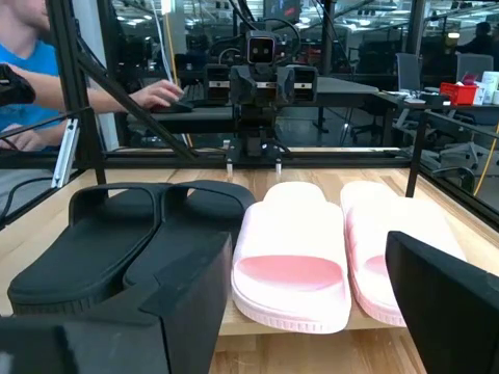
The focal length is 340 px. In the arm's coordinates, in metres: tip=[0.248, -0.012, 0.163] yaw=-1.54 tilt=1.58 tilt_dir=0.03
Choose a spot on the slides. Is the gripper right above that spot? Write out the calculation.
Slides: pixel (290, 264)
Where the gripper would land: below the picture
Error right in the picture ≈ 0.000 m
Error up in the picture ≈ 0.128 m
Picture right, in the arm's axes = (cos(yaw), sin(yaw)) = (cos(-1.54), sin(-1.54)) = (0.031, -1.000)
Picture up, in the arm's axes = (-sin(yaw), cos(yaw)) = (1.000, 0.031)
Move = error right * picture right + error up * picture up = 0.000 * (0.031, -1.000) + 0.128 * (1.000, 0.031) = (0.128, 0.004) m
Goal = tip + move = (0.248, -0.012) + (0.128, 0.004) = (0.376, -0.008) m
Length of the move = sqrt(0.128^2 + 0.004^2) = 0.128 m
Lined up (within 0.02 m)? 0.128 >= 0.02, so no
